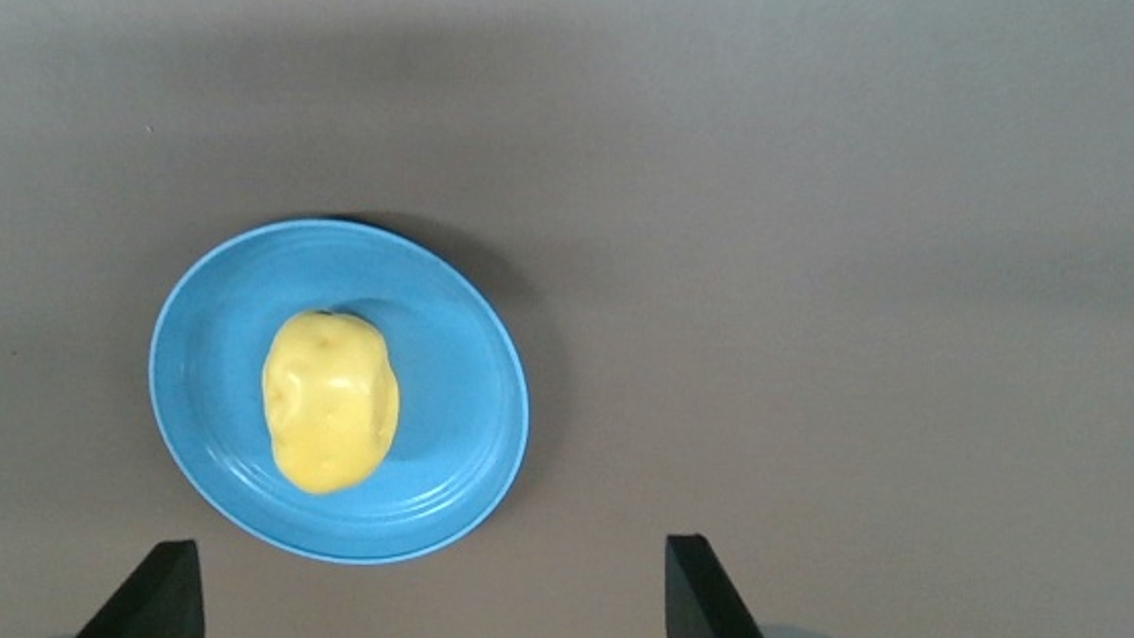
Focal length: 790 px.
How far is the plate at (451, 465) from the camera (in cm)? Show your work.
Actual size ≈ 20.1 cm
Edges: (165, 304), (513, 478)
Apparent size = √((513 - 165)² + (478 - 304)²) = 389 px
Distance = focal length × actual size / apparent size = 790 × 20.1 / 389 = 40.8 cm
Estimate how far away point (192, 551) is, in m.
0.148
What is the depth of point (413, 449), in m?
0.434
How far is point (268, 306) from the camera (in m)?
0.413
